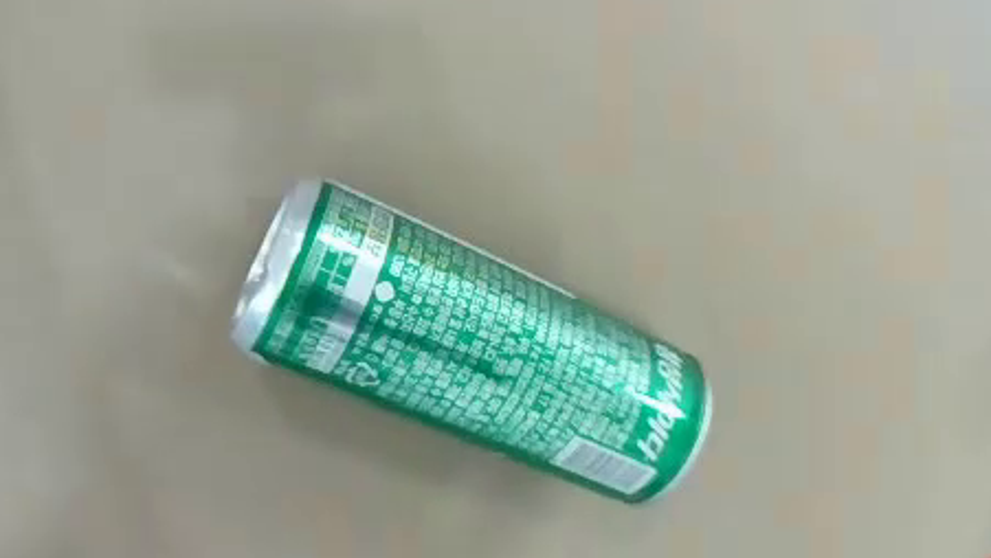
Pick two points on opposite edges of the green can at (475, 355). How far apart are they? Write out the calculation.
Physical span ≈ 4.8 cm
Opposite edges: (443, 429), (515, 267)
Apparent span = √((515 - 443)² + (429 - 267)²) = 177 px
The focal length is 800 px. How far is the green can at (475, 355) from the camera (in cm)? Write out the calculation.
Distance = focal length · physical span / apparent span = 800 · 4.8 / 177 = 21.7 cm
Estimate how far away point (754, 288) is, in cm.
26.7
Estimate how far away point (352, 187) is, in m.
0.232
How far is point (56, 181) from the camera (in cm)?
21.4
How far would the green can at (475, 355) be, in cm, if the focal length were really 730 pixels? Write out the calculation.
Distance = focal length · physical span / apparent span = 730 · 4.8 / 177 = 19.8 cm
